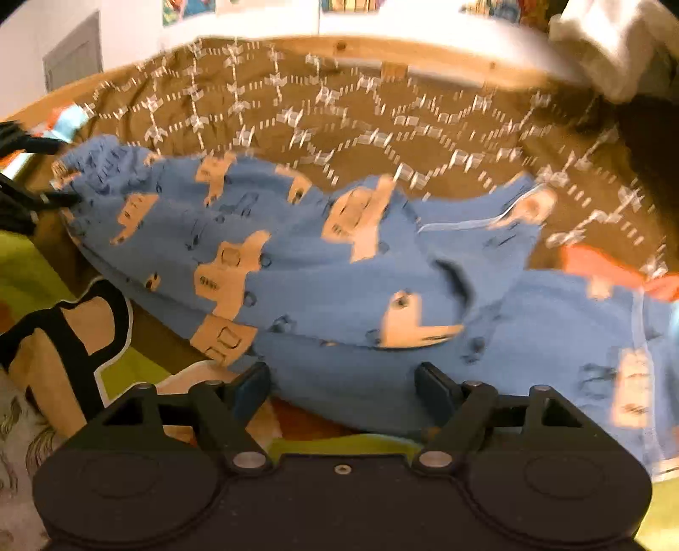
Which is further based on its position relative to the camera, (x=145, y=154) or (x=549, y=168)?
(x=145, y=154)

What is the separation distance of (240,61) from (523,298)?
1.914ft

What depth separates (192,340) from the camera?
192mm

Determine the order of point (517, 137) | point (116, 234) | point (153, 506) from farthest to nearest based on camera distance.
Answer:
point (517, 137)
point (116, 234)
point (153, 506)

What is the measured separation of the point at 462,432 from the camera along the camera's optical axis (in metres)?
0.065

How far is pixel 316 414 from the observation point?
157 millimetres

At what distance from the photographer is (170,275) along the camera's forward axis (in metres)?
0.220

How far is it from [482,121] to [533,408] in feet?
1.485

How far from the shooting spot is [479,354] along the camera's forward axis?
0.156 meters

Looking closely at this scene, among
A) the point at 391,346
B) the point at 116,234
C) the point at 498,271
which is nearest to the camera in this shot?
the point at 391,346

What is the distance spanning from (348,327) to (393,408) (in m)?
0.054

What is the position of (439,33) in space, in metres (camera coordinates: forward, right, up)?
(0.444, 0.185, 0.508)

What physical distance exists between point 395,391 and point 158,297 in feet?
0.607

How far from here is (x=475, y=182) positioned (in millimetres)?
285

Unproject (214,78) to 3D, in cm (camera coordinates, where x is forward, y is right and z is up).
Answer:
(42.9, -22.8, 37.6)

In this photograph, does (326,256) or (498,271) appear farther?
(326,256)

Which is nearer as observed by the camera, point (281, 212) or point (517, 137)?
point (281, 212)

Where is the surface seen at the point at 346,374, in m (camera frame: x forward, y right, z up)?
(0.163, 0.001, -0.043)

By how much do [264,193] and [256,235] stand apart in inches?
3.50

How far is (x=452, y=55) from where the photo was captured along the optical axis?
42.2 cm

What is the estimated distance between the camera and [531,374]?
14.1 centimetres

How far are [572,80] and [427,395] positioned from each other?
651mm

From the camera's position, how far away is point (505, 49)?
0.410 metres
